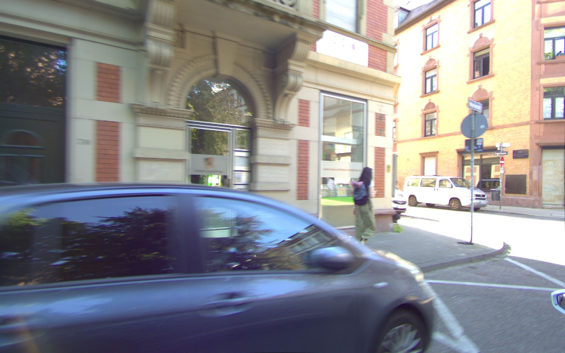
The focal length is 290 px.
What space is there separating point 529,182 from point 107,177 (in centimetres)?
2076

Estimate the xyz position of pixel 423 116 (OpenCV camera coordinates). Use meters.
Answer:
(11.16, -4.78, 23.34)

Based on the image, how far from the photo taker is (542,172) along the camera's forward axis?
54.5ft

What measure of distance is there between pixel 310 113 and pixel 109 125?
4183 mm

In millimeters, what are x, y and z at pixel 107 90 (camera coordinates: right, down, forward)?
(-2947, -1420, 4831)

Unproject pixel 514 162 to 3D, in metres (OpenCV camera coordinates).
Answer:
(13.74, -0.94, 17.30)

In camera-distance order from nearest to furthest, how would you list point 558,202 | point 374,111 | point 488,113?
point 374,111 < point 558,202 < point 488,113

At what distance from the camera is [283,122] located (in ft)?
20.5

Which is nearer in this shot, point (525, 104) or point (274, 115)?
point (274, 115)

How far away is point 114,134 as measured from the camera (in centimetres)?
485

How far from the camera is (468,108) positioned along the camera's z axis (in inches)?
272

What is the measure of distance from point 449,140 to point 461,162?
1.74 metres

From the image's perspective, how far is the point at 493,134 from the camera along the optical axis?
18.4 metres

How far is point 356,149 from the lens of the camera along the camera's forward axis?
800 cm

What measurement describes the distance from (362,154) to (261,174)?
10.3 feet

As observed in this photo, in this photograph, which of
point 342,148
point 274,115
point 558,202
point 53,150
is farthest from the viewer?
point 558,202

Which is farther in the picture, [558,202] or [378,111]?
[558,202]

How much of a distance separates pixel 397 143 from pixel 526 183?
10.2 m

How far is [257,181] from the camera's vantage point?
241 inches

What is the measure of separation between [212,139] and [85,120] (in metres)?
5.91

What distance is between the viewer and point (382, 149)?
8173mm

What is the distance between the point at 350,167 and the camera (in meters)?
8.09

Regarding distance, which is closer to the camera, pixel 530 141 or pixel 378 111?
pixel 378 111
